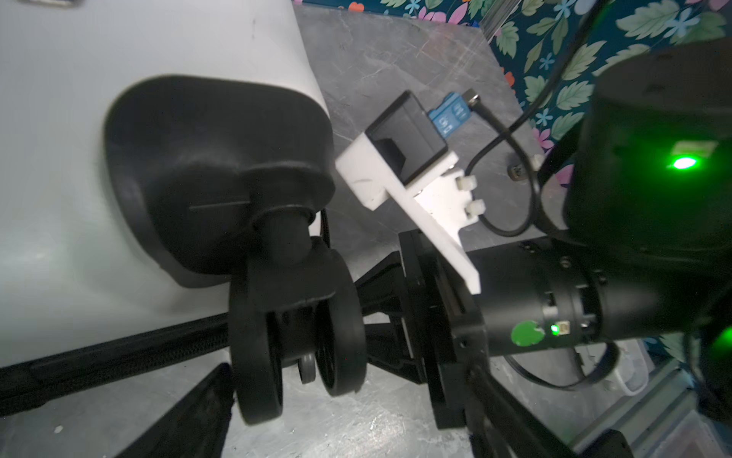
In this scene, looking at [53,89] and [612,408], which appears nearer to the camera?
[53,89]

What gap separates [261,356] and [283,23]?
0.393 feet

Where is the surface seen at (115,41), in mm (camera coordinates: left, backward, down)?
(75, -81, -56)

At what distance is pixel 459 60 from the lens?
0.52 m

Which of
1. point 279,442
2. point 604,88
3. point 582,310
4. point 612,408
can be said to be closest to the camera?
point 604,88

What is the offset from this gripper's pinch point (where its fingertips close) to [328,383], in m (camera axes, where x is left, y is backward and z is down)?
(0.008, -0.001, 0.002)

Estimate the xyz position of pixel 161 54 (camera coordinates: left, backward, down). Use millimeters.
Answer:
(63, -84, -55)

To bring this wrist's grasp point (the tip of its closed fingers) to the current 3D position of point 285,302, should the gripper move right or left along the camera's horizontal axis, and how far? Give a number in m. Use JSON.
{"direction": "left", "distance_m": 0.019}

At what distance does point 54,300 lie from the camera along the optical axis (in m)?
0.09

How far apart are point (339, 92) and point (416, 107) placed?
1.088ft

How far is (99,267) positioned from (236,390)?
0.206ft

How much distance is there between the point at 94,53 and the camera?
0.257 ft

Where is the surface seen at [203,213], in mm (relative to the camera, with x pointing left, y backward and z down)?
(47, -82, -5)

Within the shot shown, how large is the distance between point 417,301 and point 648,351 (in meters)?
0.59

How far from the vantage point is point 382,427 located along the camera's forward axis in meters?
0.27

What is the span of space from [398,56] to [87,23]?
48.8 centimetres

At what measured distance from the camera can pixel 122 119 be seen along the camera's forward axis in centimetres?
7.1

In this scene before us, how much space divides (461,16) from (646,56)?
0.65m

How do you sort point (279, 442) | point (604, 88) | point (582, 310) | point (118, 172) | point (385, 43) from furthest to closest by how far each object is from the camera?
point (385, 43) → point (279, 442) → point (582, 310) → point (604, 88) → point (118, 172)

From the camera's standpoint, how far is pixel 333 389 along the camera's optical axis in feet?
0.30

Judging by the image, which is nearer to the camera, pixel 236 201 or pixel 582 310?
pixel 236 201

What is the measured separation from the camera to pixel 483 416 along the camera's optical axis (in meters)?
0.08

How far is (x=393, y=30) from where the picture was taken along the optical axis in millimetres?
491

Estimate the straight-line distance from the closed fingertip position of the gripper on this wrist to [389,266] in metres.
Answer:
0.07

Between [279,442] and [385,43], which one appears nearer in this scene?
[279,442]

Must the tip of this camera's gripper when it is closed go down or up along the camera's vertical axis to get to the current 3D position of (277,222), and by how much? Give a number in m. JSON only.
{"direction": "up", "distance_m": 0.054}

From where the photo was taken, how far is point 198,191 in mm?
78
